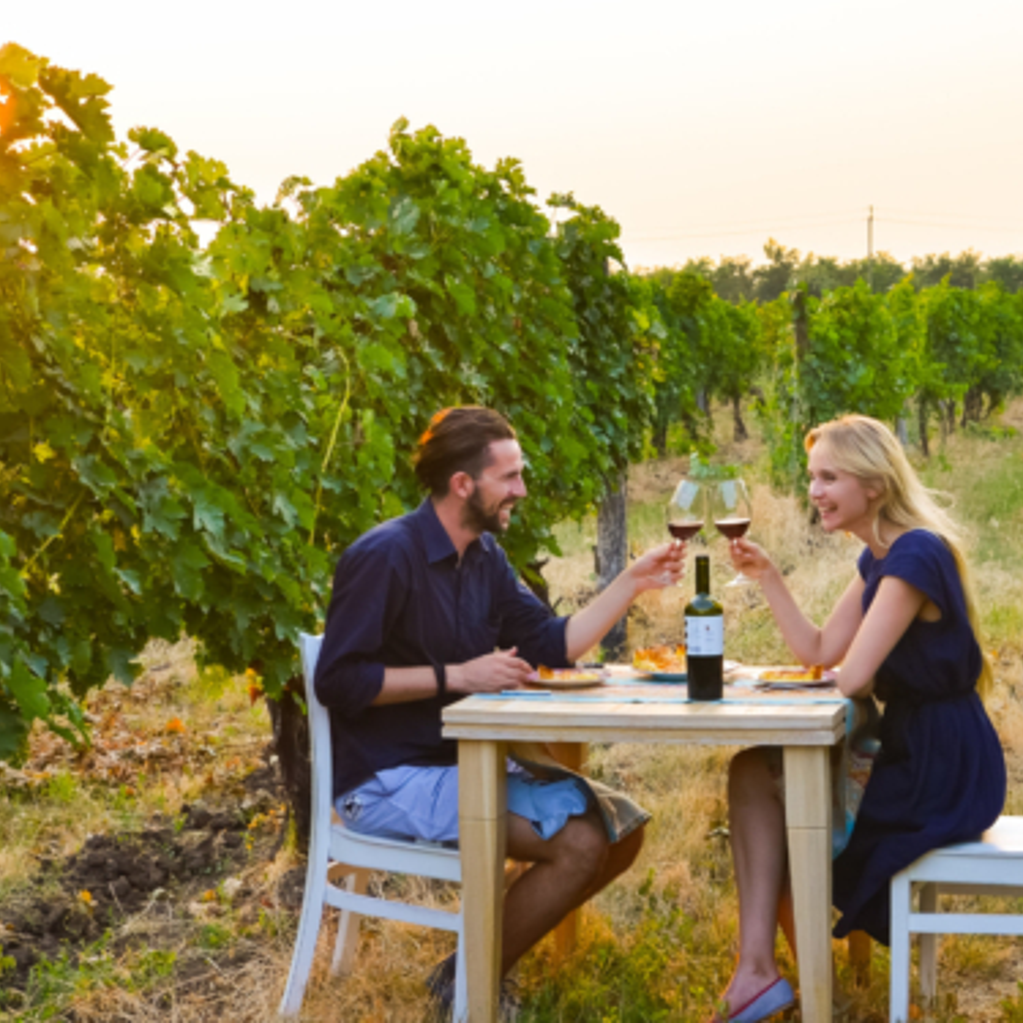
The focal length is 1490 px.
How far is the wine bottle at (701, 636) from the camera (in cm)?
311.5
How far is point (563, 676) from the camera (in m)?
3.541
